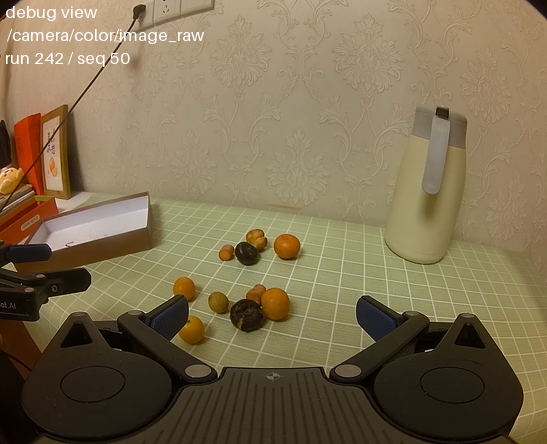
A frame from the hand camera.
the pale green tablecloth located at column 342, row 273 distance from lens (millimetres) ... 399
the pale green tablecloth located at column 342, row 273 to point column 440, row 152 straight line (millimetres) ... 241
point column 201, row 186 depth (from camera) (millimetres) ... 638
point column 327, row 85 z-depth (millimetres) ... 439
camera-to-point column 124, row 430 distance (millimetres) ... 33
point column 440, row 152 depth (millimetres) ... 284
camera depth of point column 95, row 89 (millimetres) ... 570
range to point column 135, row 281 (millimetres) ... 375
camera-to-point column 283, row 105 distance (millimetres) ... 485
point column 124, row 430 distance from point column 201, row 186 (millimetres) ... 647
